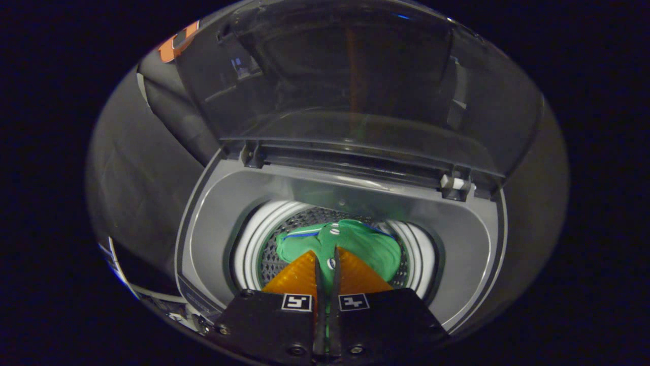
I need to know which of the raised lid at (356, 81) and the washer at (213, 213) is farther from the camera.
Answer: The washer
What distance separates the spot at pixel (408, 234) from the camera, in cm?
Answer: ~18.0 centimetres
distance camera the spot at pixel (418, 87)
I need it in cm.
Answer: ~8.8 centimetres
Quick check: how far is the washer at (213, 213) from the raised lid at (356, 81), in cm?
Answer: ~23.4 centimetres
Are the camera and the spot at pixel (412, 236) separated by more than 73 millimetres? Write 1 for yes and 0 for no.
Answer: 1
